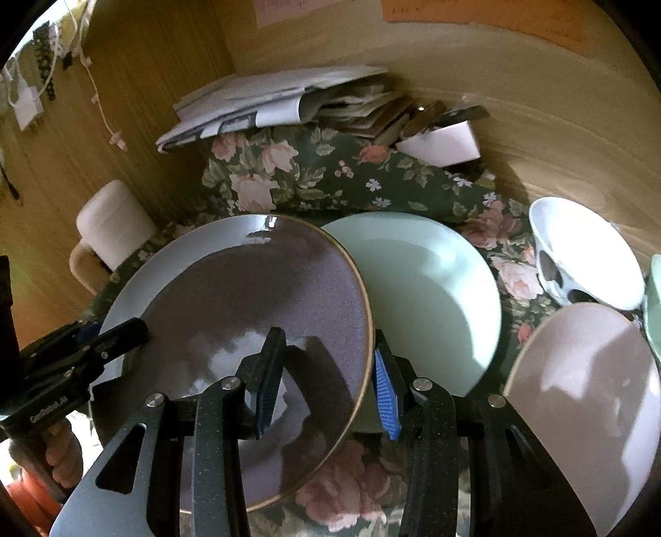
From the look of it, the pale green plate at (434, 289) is 0.19 metres from the camera.
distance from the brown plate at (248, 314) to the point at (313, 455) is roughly 0.09 metres
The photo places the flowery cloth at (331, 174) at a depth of 0.20 metres.
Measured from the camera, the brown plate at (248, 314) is 0.15 metres away.
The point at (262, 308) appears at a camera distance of 0.15 metres.
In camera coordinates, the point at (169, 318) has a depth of 0.16 metres.
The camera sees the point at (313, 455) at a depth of 0.08 metres.
